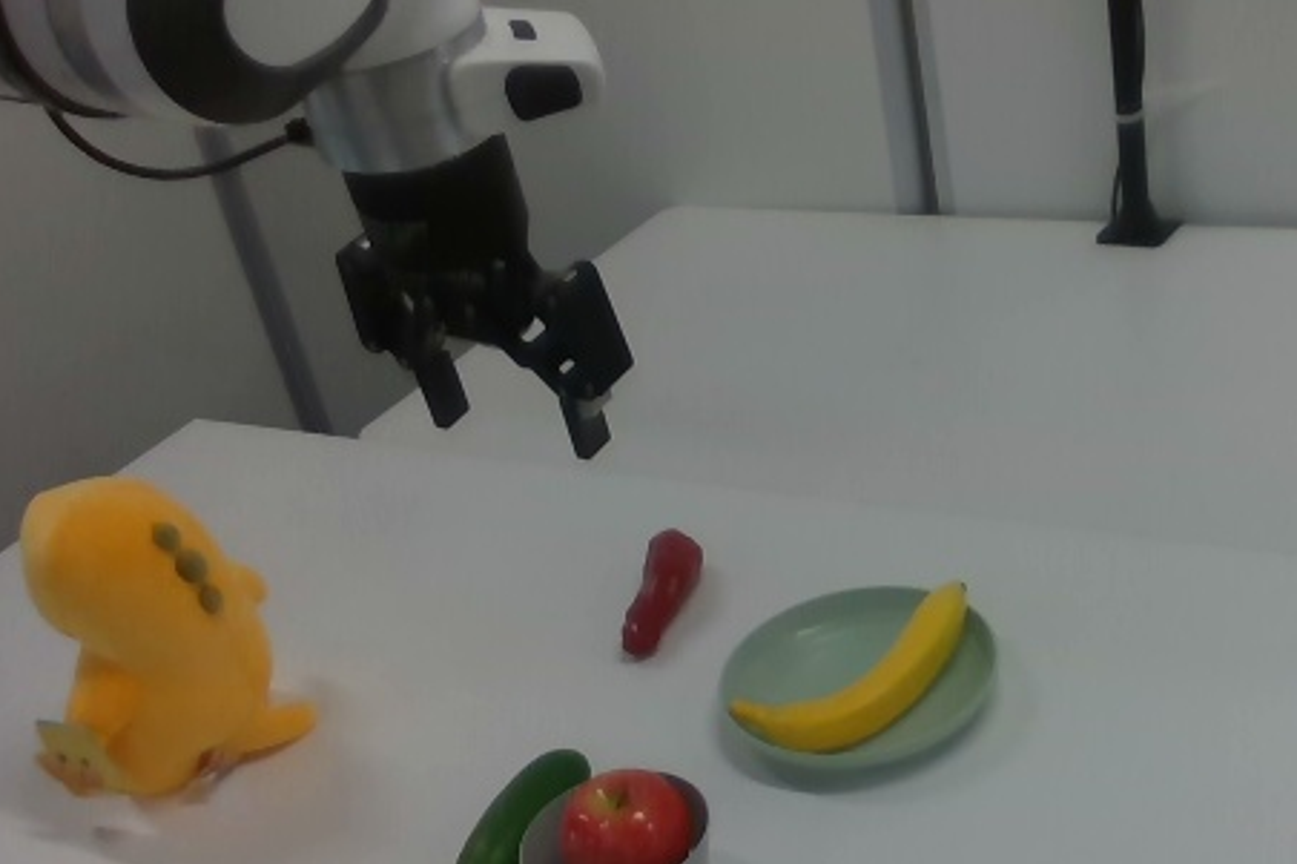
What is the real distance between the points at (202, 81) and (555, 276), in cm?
19.9
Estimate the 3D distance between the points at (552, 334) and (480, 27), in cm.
14.8
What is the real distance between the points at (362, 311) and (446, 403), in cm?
6.3
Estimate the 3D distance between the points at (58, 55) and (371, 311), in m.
0.23
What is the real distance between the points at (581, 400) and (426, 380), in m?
0.10
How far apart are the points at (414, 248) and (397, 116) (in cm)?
6.7
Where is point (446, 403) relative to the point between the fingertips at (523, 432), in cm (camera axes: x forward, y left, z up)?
0.9, 4.2, 1.6
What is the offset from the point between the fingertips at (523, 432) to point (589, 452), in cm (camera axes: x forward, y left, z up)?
-2.8, -3.9, -1.3
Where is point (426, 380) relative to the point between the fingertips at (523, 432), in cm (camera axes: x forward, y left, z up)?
-0.8, 4.8, 2.6
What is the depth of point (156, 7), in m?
0.62
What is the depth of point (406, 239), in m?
0.79
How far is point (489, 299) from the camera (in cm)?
82.7
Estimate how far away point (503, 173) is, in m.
0.80
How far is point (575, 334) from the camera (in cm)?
81.3
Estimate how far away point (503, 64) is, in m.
0.75
